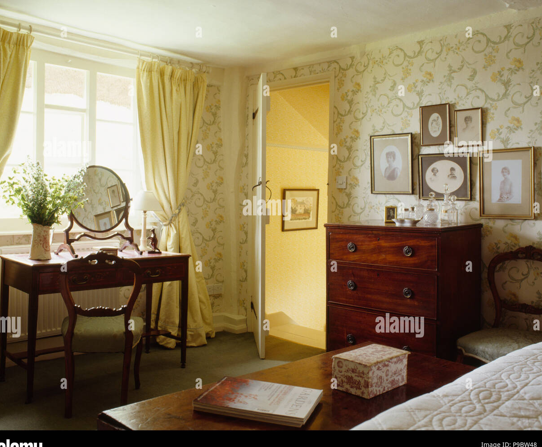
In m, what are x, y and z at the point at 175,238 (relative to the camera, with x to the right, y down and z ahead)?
(-0.85, 0.13, 4.23)

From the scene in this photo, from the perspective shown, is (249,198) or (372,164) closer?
(372,164)

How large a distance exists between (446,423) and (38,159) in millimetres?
3605

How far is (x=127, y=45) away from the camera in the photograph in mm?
4013

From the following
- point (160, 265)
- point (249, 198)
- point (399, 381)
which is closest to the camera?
point (399, 381)

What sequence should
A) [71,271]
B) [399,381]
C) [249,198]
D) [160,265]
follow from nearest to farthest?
[399,381]
[71,271]
[160,265]
[249,198]

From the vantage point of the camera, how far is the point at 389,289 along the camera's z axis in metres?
2.98

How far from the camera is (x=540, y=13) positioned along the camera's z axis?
302cm

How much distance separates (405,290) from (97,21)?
2871mm

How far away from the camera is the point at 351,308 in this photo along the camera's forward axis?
3170mm

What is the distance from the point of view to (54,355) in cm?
372

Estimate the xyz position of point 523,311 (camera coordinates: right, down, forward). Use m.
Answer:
(1.62, 0.57, 3.06)

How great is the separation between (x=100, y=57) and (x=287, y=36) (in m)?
1.54

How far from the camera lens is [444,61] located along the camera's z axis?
347cm

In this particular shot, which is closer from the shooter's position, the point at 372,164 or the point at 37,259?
the point at 37,259

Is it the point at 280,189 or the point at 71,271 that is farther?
the point at 280,189

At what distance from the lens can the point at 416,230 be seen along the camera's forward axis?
282cm

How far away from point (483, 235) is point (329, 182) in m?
1.36

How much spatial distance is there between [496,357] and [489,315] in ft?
2.16

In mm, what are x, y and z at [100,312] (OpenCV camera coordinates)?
(-998, 519, 2764)

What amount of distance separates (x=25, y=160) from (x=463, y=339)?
10.9 feet

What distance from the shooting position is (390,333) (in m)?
2.97

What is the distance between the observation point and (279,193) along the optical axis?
17.0ft
